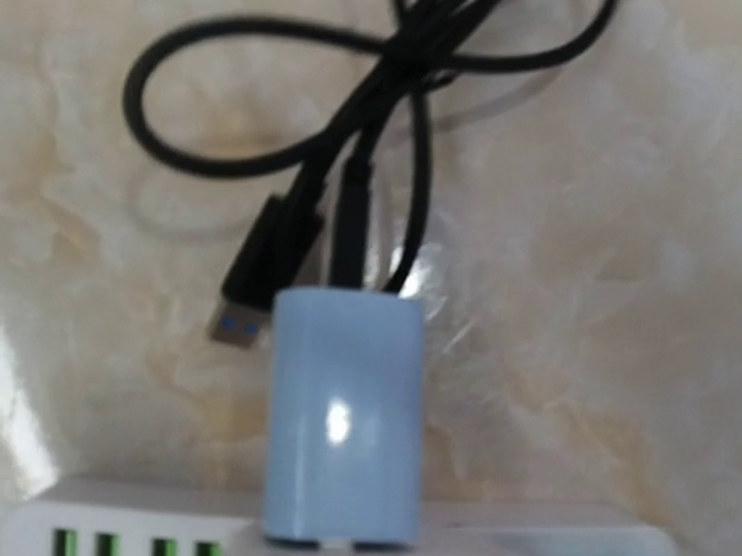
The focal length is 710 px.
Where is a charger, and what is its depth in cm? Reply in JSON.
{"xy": [341, 410], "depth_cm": 11.6}
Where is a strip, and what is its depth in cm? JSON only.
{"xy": [125, 545], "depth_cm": 13.9}
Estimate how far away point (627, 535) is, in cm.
16.7
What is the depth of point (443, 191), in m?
0.197
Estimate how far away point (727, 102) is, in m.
0.224
